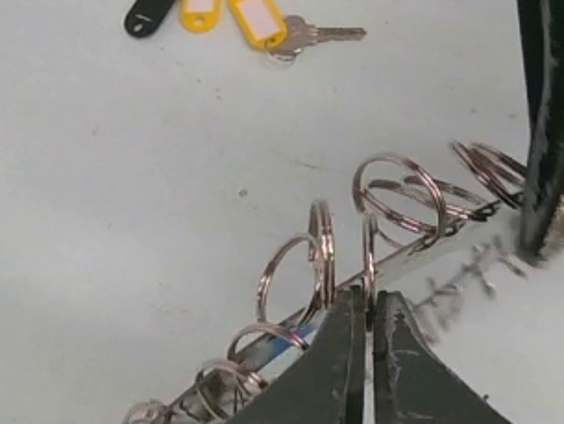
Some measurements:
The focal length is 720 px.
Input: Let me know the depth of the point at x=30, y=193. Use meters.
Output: 0.383 meters
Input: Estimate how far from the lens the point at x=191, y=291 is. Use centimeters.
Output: 35.2 centimeters
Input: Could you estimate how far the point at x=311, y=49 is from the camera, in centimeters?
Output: 39.7 centimeters
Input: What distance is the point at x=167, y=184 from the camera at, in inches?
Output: 14.8 inches
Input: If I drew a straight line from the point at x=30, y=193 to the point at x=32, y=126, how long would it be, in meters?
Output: 0.039 meters
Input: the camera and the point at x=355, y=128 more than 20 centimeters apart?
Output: yes
